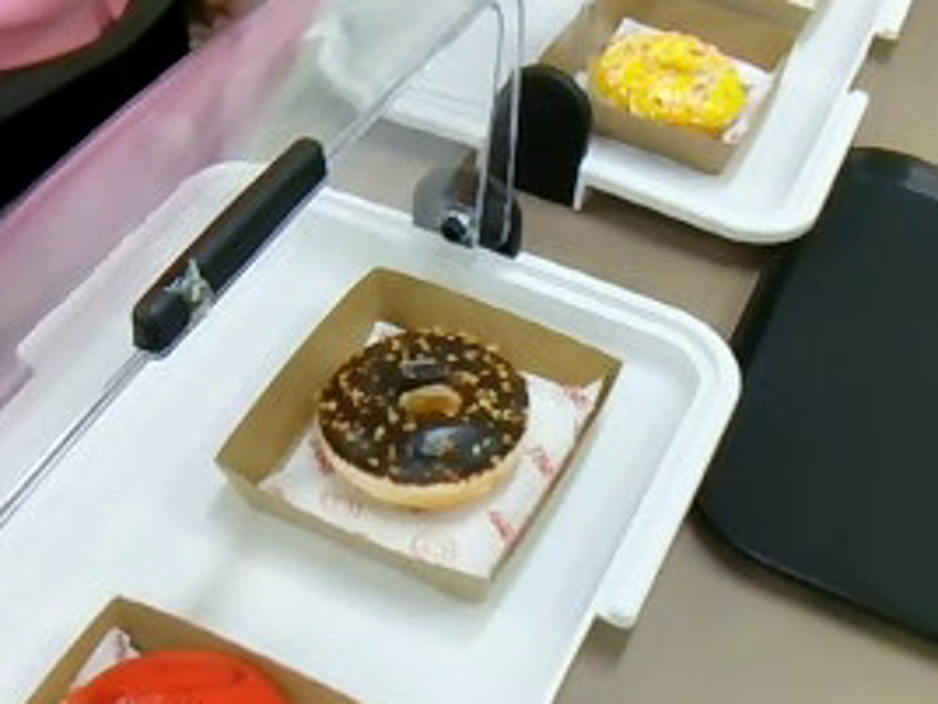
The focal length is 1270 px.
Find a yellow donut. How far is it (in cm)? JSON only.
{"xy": [666, 78], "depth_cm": 71.1}
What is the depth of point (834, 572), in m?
0.55
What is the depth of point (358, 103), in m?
0.42
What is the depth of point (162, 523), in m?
0.53
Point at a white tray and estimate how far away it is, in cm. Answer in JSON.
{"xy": [775, 183], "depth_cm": 70.3}
